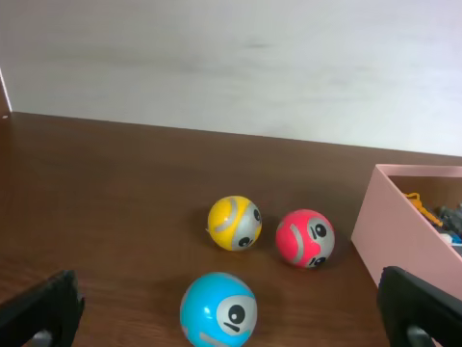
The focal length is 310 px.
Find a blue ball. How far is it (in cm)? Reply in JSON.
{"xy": [218, 304], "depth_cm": 22.0}
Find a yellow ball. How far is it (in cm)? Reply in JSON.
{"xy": [235, 218], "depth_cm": 31.9}
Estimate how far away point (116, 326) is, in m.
0.263
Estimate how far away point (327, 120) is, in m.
0.606
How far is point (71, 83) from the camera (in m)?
0.636
